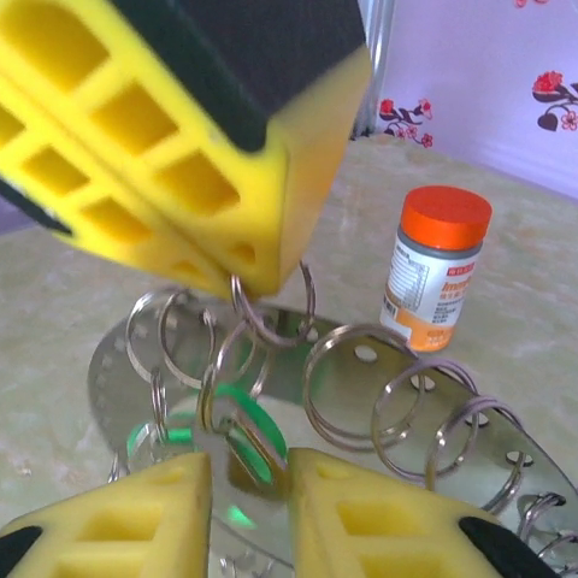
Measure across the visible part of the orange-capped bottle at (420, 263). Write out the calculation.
Actual size ~ 5.0 cm
Opposite edges: (393, 255), (470, 279)
Apparent size = sqrt((470 - 393)**2 + (279 - 255)**2) = 81 px
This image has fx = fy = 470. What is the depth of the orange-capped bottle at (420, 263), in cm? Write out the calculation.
Distance from the camera = focal length * actual size / apparent size = 470 * 5.0 / 81 = 29.0 cm
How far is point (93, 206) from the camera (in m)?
0.075
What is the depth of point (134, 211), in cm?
7.0
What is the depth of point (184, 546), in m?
0.061
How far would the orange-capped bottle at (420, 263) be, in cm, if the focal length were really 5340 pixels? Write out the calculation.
Distance from the camera = focal length * actual size / apparent size = 5340 * 5.0 / 81 = 329.6 cm
